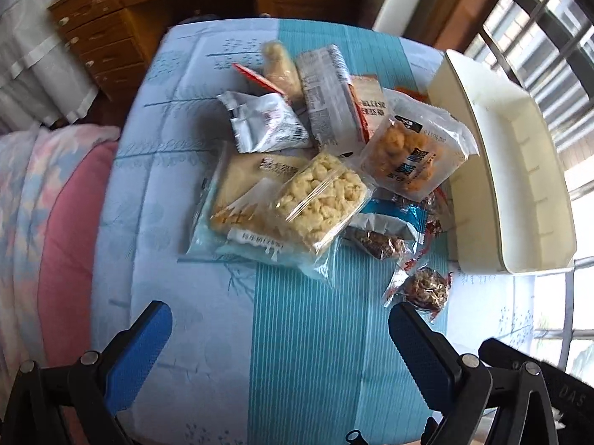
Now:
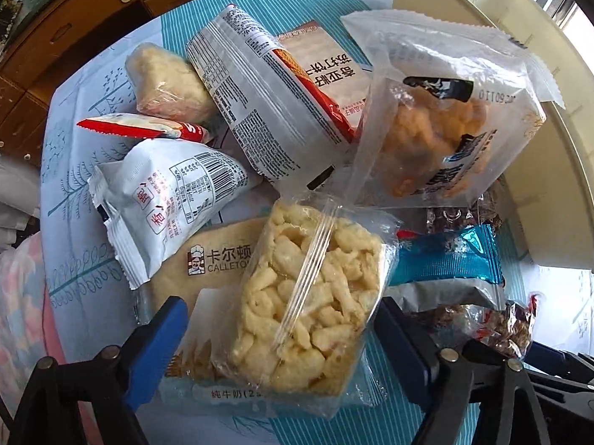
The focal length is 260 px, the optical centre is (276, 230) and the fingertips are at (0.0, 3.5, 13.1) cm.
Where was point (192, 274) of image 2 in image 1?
[261, 169]
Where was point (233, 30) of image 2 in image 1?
[331, 61]
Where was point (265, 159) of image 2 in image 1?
[322, 133]
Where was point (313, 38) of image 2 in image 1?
[370, 86]
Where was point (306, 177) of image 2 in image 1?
[338, 151]
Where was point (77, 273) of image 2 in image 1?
[157, 150]
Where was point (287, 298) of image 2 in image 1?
[314, 187]
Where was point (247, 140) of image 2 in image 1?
[316, 121]
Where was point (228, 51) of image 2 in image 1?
[324, 72]
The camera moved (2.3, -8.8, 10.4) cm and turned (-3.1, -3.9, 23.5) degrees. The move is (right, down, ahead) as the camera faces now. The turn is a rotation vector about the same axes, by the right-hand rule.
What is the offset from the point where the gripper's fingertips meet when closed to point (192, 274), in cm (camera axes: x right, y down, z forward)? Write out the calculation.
In image 1: (261, 169)
Lens distortion: small
With the camera's turn undone = (261, 169) rotated by (3.1, 3.9, -23.5) degrees = (252, 162)
Disparity in y = 162 - 274 = -112 px
Pixels from centre = 162 - 230 = -68 px
Depth = (focal length × move down - pixels from centre × move ahead) / disparity = (260 × (-8.8) - (-68) × 10.4) / (-112) = (-2288 - (-707.2)) / (-112) = -1580.8 / (-112) = 14.1 cm
Right of the camera ≈ -4.8 cm
Down from the camera ≈ 2.5 cm
From the fingertips = (right, down, depth) - fingertips = (-4.8, 2.5, 14.1) - (0.0, 3.5, 13.1) = (-4.8, -1.0, 1.0) cm
If I closed now, would that point be between the fingertips? maybe
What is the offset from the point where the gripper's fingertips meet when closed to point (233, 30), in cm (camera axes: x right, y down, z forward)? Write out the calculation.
In image 1: (331, 61)
Lens distortion: too large to triangulate
Depth by eye ≈ 13.9 cm
Right of the camera ≈ -3.0 cm
Down from the camera ≈ -14.0 cm
From the fingertips = (right, down, depth) - fingertips = (-3.0, -14.0, 13.9) - (0.0, 3.5, 13.1) = (-3.0, -17.5, 0.8) cm
If I closed now, would that point be between the fingertips? no
